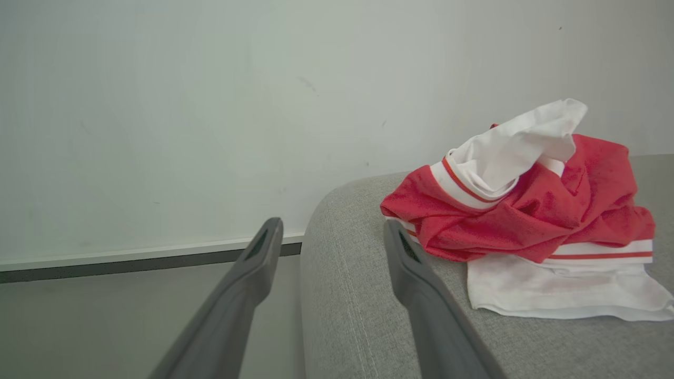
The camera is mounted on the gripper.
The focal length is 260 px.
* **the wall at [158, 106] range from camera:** 46.2 centimeters
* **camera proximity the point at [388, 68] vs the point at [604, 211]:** the point at [604, 211]
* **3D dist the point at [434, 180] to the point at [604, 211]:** 11.2 centimeters
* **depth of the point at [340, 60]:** 47.5 centimeters
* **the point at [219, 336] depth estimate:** 6.1 centimeters
